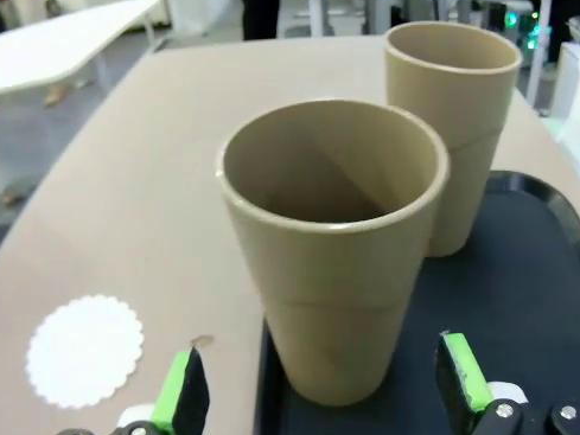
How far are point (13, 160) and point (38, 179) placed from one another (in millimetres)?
1217

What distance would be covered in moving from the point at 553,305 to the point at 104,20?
1222 millimetres

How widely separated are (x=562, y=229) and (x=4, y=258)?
519 millimetres

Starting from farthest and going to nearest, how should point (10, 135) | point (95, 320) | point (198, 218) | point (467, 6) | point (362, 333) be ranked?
point (10, 135), point (467, 6), point (198, 218), point (95, 320), point (362, 333)

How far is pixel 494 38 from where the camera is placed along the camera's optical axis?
24.5 cm

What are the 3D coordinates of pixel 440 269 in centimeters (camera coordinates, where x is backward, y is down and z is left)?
(-31.2, 4.0, -11.3)

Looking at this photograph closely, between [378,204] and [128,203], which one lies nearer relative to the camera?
[378,204]

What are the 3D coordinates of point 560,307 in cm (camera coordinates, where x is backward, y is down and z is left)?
(-27.1, 6.7, -19.8)

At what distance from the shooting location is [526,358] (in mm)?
247

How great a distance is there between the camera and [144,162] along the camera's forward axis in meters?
0.456

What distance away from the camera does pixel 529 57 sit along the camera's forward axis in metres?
2.499

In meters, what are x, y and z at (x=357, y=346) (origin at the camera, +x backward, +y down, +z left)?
(-0.184, 0.057, -0.030)

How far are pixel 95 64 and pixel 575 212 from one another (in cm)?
105.5

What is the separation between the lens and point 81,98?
2.757 m

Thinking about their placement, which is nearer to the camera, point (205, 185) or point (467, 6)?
point (205, 185)

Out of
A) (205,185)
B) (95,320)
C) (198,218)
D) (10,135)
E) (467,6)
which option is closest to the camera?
(95,320)

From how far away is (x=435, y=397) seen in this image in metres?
0.239

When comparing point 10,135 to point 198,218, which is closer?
point 198,218

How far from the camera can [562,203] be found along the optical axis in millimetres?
335

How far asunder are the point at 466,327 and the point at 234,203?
0.680ft

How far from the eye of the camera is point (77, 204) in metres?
0.411

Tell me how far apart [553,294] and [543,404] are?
9.3 centimetres

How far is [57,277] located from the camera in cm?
33.7
